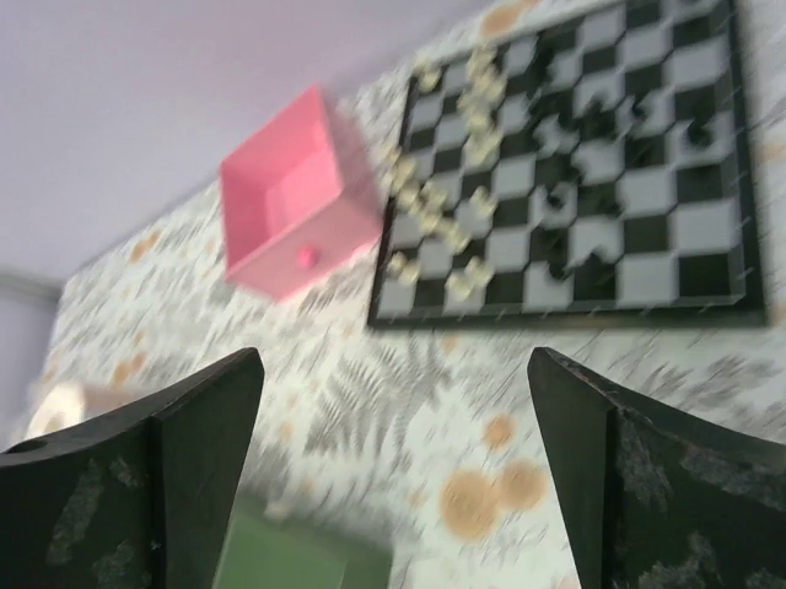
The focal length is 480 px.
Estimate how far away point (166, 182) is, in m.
0.684
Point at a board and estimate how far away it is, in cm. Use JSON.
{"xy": [676, 239], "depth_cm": 30.1}
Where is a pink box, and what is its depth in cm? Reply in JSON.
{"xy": [299, 189], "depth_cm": 55.7}
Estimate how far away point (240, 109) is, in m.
0.589
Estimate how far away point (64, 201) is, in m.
0.695
